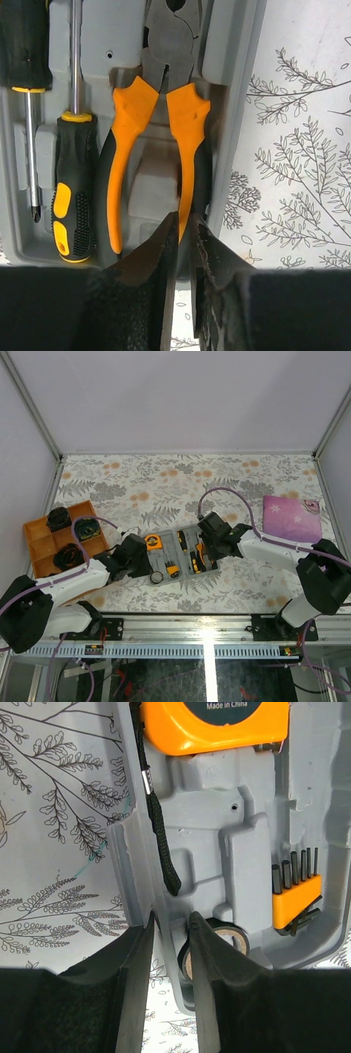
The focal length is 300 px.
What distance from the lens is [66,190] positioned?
152 mm

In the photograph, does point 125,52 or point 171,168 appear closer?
point 125,52

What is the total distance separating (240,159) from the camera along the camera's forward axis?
0.17m

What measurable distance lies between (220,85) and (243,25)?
0.03 m

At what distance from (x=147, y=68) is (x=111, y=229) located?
80 mm

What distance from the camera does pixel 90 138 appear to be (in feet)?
0.49

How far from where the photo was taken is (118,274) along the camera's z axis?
7.2 cm

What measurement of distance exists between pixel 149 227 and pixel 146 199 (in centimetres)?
1.9

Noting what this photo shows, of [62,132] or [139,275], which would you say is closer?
[139,275]

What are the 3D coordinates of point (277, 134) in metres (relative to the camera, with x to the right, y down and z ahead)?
(0.056, -0.022, 0.162)

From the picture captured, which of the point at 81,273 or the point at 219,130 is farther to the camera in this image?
the point at 219,130

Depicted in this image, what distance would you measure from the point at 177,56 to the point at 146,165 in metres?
0.06

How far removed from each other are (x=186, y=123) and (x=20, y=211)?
0.341 ft

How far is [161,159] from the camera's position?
160mm

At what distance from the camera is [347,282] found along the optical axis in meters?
0.03

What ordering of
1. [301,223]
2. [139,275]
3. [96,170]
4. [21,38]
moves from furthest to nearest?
1. [301,223]
2. [96,170]
3. [21,38]
4. [139,275]

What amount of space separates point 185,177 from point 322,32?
3.82 inches

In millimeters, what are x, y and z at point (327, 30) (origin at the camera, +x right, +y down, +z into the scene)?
(74, -71, 142)

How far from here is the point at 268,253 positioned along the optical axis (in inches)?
7.47

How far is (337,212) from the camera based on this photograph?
0.580 ft

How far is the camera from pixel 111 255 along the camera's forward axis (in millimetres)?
162

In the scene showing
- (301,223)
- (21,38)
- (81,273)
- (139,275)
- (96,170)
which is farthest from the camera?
(301,223)

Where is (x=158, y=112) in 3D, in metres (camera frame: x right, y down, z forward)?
(-0.009, -0.032, 0.151)
